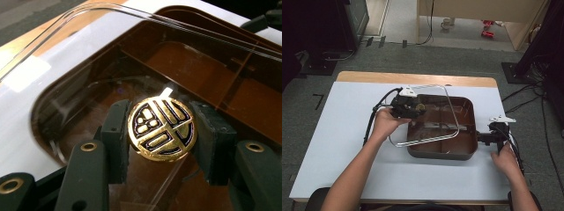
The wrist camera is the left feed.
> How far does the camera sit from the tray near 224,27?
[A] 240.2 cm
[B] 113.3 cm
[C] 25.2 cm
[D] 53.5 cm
C
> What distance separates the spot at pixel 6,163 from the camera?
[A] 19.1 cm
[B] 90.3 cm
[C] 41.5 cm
A
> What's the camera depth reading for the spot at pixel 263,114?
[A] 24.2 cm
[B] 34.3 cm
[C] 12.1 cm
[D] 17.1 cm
A
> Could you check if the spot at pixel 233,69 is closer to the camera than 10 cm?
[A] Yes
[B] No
B
